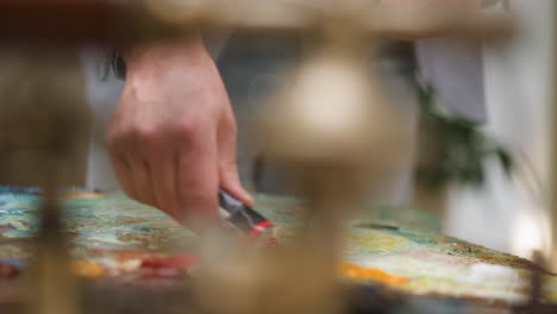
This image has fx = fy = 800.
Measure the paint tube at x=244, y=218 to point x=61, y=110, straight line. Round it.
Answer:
Just about 17 cm.
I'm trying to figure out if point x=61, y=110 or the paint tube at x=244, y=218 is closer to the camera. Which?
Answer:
It's point x=61, y=110.
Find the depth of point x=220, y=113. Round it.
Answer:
Maybe 54 cm.
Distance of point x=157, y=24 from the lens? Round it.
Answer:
The depth is 45 cm.
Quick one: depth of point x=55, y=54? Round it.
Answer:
Somewhere near 46 cm.
